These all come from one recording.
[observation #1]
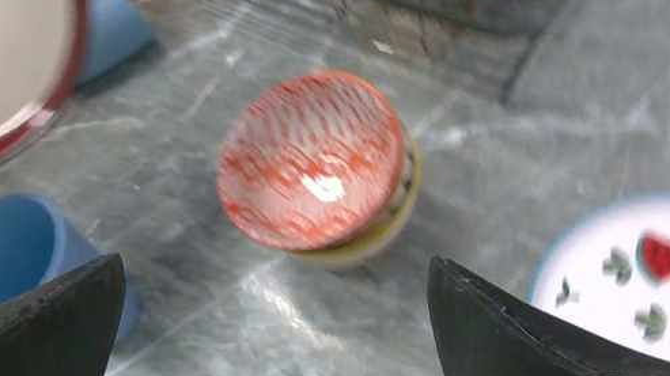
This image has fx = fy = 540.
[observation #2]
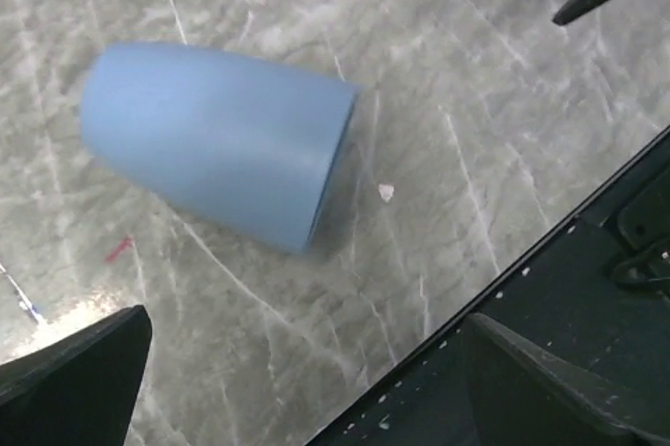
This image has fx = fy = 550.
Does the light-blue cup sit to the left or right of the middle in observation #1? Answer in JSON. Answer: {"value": "left"}
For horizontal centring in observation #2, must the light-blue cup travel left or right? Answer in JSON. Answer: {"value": "right"}
